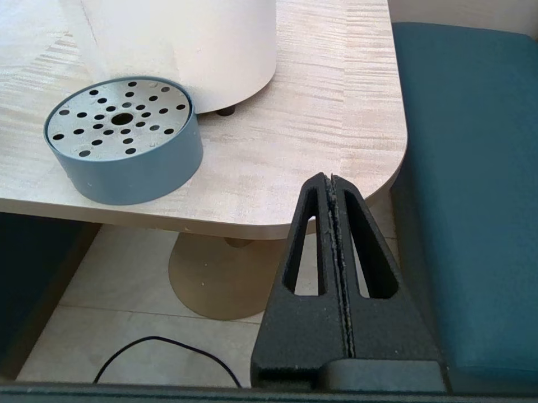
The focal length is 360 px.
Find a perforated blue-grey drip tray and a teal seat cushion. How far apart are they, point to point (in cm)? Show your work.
Perforated blue-grey drip tray: at (122, 136), depth: about 29.0 cm
Teal seat cushion: at (523, 189), depth: about 75.3 cm
Gap across the image: about 62.1 cm
Depth gap = 75.3 - 29.0 = 46.3 cm
Distance = sqrt(gap across the image^2 + depth gap^2) = sqrt(62.1^2 + 46.3^2) = 77.5 cm
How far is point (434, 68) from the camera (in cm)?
106.0
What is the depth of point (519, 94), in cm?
97.6
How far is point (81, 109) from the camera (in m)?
0.311
